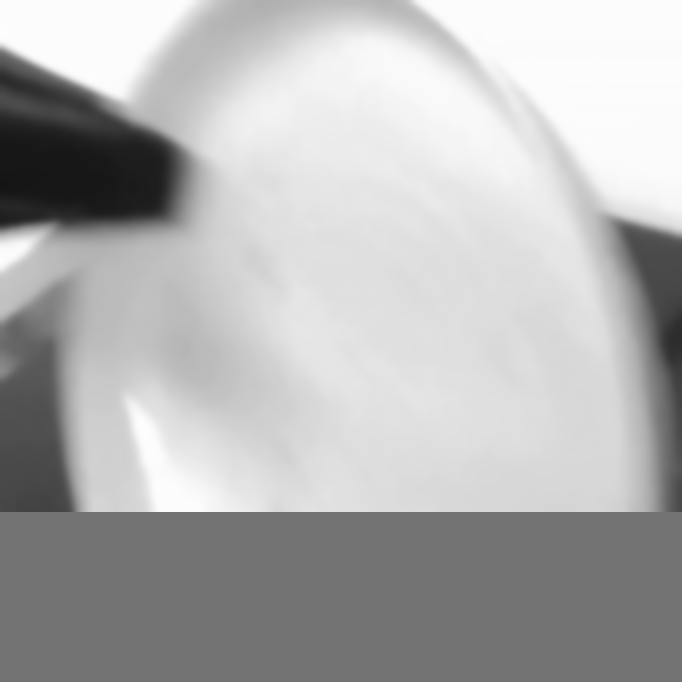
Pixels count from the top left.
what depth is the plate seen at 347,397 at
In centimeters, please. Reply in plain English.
The range from the camera to the plate seen at 347,397 is 27.0 centimeters.

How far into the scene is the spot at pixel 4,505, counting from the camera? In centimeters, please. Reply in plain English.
In camera coordinates, the spot at pixel 4,505 has a depth of 65.9 centimeters.

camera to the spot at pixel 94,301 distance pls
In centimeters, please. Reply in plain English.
The spot at pixel 94,301 has a depth from the camera of 31.9 centimeters.

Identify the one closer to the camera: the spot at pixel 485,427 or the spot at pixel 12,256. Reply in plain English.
In this photo, of the spot at pixel 485,427 and the spot at pixel 12,256, the one closer to the camera is the spot at pixel 485,427.

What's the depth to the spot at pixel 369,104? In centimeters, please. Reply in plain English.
The camera depth at the spot at pixel 369,104 is 26.1 centimeters.

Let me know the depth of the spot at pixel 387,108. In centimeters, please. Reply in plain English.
The spot at pixel 387,108 sits 25.8 centimeters from the camera.

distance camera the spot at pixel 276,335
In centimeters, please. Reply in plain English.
The camera sees the spot at pixel 276,335 at a depth of 28.7 centimeters.

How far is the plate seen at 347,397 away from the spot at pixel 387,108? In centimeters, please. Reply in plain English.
From the plate seen at 347,397 to the spot at pixel 387,108 it is 6.5 centimeters.

